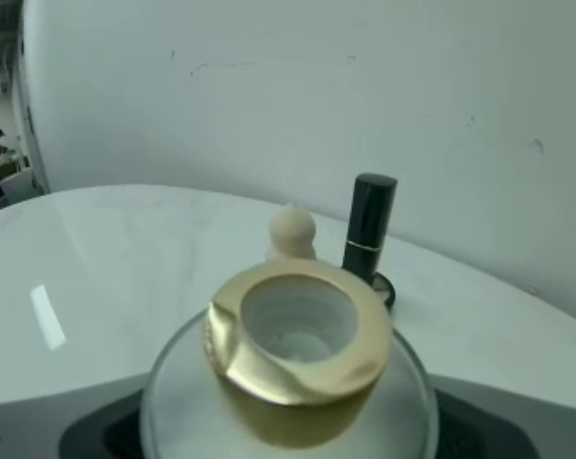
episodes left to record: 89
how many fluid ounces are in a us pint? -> 16 us fluid ounces
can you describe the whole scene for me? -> a shiny white table with a curved-looking edge sits against a plain pale wall with a few scuff marks. a gold ring-shaped piece fills the lower middle of the view, and just past it are a beige rounded object and a dark cylinder with a thin gold band. there's a bit of clutter at the far left edge.
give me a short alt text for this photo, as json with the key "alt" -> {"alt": "a gold ring-shaped part in front of a beige rounded object and a dark cylinder on a white table"}
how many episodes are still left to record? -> there are 89 episodes left to record.
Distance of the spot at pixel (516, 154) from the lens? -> 6.6 inches
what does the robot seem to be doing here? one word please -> reaching
